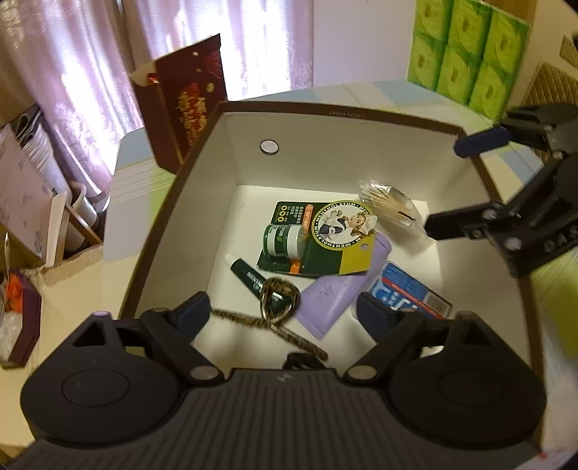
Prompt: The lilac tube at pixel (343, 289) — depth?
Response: The distance between the lens and the lilac tube at pixel (343, 289) is 23.1 cm.

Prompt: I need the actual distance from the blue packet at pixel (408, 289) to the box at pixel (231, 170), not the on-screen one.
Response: The distance separating the blue packet at pixel (408, 289) and the box at pixel (231, 170) is roughly 21.7 cm.

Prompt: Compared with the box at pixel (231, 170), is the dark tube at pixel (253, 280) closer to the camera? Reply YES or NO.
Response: YES

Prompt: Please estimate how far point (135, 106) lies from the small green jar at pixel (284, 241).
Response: distance from point (135, 106) to the small green jar at pixel (284, 241) is roughly 120.0 cm

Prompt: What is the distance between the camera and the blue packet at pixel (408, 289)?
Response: The photo places the blue packet at pixel (408, 289) at a depth of 21.2 cm.

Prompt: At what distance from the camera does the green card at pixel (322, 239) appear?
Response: The green card at pixel (322, 239) has a depth from the camera of 25.6 cm.

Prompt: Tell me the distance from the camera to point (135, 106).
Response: The estimated depth of point (135, 106) from the camera is 102.1 cm.

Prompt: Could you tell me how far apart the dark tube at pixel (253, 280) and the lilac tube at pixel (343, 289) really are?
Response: The straight-line distance between the dark tube at pixel (253, 280) and the lilac tube at pixel (343, 289) is 8.3 cm.

